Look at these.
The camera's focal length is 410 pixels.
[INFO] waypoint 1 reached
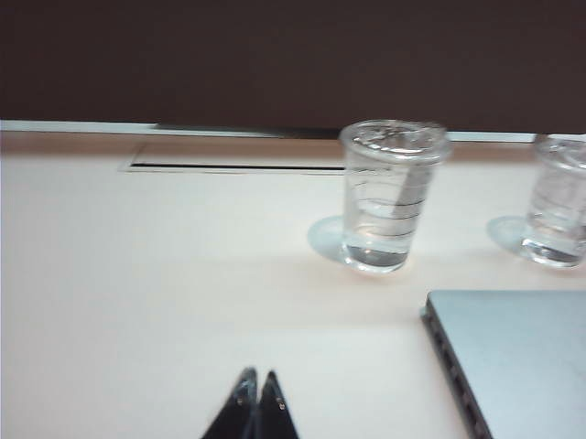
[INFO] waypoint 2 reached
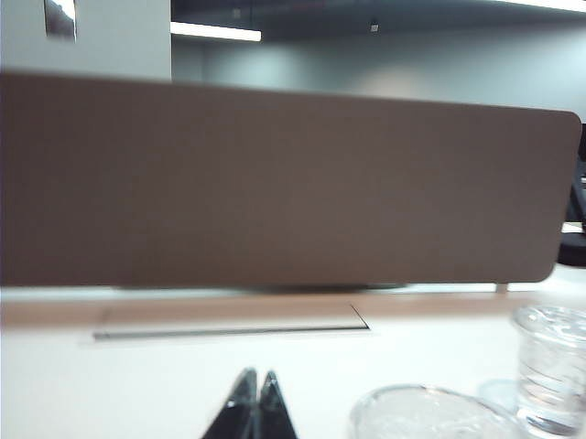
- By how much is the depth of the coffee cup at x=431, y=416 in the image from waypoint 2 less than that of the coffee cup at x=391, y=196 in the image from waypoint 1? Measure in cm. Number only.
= 12.8
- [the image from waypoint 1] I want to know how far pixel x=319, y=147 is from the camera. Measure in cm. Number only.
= 69.9
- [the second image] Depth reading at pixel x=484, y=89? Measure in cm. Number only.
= 384.9
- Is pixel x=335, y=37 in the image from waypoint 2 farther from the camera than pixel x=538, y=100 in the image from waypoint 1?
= yes
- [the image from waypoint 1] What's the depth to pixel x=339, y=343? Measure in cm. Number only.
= 31.8
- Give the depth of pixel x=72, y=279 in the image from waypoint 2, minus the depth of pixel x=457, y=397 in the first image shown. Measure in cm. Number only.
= 35.6
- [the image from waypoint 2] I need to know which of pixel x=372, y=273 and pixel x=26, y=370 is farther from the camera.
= pixel x=372, y=273
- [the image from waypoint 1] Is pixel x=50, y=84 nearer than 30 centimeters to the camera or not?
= no
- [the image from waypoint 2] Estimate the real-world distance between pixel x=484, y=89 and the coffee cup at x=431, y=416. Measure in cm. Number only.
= 418.3
